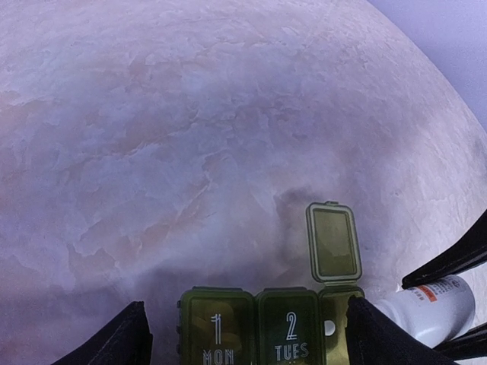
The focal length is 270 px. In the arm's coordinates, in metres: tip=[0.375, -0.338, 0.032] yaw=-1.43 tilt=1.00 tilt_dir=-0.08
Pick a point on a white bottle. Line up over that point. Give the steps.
White bottle: pixel (435, 312)
Where the gripper would land: (247, 315)
Error right in the image ≈ 0.069 m
Error up in the image ≈ -0.010 m
Image right, in the arm's axes = (cos(yaw), sin(yaw)) = (cos(-1.43), sin(-1.43)) = (0.140, -0.990)
Image up, in the arm's axes = (-sin(yaw), cos(yaw)) = (0.990, 0.140)
Move = error right × image right + error up × image up = 0.069 × (0.140, -0.990) + (-0.010) × (0.990, 0.140) = (0.000, -0.070) m
Goal = tip + move = (0.375, -0.338) + (0.000, -0.070) = (0.375, -0.408) m
Distance to move = √(0.000² + (-0.070)²) = 0.070 m
Lined up already (within 0.02 m)? 0.070 ≥ 0.02, so no
